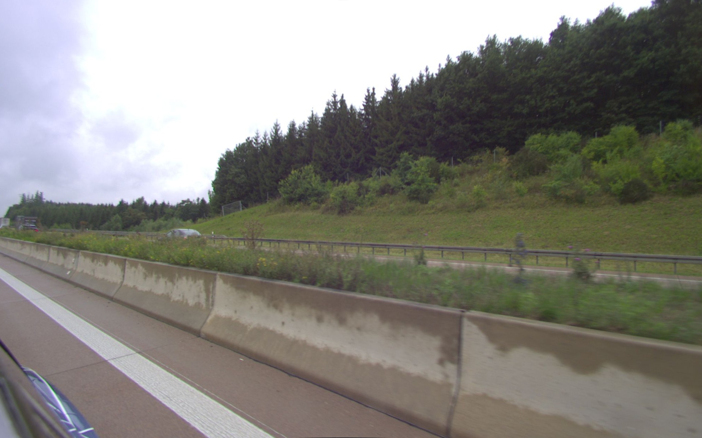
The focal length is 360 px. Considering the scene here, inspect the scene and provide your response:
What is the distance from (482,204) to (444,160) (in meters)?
19.1

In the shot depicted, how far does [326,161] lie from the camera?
56729 mm

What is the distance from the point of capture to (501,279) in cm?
361

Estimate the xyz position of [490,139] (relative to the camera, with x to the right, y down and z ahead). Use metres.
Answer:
(18.40, -9.61, 46.34)

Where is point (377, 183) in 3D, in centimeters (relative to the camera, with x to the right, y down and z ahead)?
(396, -413, 4483)

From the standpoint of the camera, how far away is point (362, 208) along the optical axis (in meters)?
41.9

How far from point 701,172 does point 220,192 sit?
6453cm

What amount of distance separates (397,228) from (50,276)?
26656 mm

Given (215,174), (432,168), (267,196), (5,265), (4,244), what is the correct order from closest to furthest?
1. (5,265)
2. (4,244)
3. (432,168)
4. (267,196)
5. (215,174)

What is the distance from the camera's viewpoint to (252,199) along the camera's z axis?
6450 cm

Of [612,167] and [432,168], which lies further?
[432,168]

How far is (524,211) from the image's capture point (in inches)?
1131

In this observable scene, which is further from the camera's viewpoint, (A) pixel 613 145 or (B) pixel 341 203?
(B) pixel 341 203

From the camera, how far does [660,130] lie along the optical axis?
37.2 meters

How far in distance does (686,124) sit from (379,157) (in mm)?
32017

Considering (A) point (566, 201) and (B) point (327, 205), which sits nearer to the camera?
(A) point (566, 201)

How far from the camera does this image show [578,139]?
34850 mm

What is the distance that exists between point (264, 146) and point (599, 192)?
5038 centimetres

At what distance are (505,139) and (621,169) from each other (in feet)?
61.5

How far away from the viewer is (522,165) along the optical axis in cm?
3458

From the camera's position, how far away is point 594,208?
85.0ft

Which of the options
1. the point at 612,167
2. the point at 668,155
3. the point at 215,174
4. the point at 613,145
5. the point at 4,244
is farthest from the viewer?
the point at 215,174

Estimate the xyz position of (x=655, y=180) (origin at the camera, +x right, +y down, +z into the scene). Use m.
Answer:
(22.66, -2.63, 26.71)
